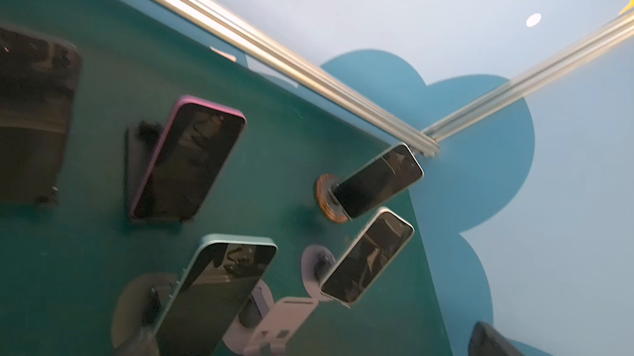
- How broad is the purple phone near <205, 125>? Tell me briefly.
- The breadth of the purple phone near <205, 125> is about 7.0 cm.
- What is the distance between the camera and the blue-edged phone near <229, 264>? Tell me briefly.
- The z-distance from the camera to the blue-edged phone near <229, 264> is 23.9 cm.
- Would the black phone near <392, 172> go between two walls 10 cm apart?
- yep
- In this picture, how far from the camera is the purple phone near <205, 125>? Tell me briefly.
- The camera is separated from the purple phone near <205, 125> by 28.8 cm.
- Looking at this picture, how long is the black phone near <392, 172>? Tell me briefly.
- Physically, the black phone near <392, 172> is about 14.3 cm in length.
